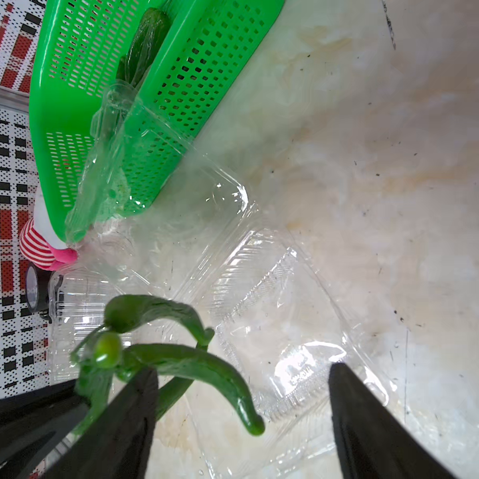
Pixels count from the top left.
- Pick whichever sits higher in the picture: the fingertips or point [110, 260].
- Point [110, 260] is higher in the picture.
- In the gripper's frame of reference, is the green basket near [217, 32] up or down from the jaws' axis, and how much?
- The gripper should go 127 millimetres up.
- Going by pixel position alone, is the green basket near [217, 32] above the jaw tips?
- Yes.
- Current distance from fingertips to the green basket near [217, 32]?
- About 228 millimetres straight-line.
